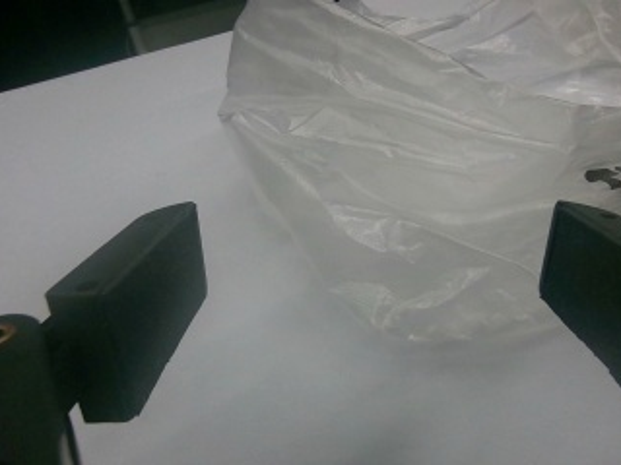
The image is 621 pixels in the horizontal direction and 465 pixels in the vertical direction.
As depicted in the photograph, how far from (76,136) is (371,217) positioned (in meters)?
0.257

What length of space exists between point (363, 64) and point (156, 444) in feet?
0.500

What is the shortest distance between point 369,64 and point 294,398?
12.5 cm

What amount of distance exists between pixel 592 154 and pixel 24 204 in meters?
0.288

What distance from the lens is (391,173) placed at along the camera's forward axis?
6.59 inches

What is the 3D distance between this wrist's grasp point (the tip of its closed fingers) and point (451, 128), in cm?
6.5

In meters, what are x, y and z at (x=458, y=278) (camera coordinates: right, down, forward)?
(0.049, 0.015, 0.136)

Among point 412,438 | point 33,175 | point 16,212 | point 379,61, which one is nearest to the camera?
point 412,438

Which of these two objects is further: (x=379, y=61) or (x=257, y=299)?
(x=257, y=299)

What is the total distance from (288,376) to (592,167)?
0.139 meters

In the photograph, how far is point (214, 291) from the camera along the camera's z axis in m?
0.191

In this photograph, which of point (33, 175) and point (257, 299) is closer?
point (257, 299)

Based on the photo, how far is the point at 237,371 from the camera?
160 millimetres

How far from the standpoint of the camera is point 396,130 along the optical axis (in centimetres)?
16.1

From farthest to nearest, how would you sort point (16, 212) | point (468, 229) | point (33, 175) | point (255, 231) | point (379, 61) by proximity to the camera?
point (33, 175) → point (16, 212) → point (255, 231) → point (468, 229) → point (379, 61)

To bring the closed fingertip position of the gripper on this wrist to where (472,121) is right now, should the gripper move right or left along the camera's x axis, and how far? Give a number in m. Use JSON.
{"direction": "right", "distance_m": 0.039}

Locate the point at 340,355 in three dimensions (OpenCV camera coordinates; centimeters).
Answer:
(1.2, 4.7, 15.9)

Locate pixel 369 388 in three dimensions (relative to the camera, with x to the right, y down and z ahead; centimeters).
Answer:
(2.1, 5.6, 14.8)

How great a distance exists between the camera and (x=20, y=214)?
248 mm

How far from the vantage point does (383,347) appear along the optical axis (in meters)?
0.160

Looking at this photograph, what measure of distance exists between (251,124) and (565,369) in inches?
6.26

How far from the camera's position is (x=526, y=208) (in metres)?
0.162

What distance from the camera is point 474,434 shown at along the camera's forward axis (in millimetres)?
132

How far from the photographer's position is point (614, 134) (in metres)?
0.139

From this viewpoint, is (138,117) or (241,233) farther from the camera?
(138,117)

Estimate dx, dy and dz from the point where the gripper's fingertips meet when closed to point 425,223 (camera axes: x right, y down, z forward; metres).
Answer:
(0.031, -0.006, 0.068)

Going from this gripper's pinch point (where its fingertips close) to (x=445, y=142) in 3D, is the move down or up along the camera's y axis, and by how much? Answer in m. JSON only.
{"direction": "up", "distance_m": 0.036}
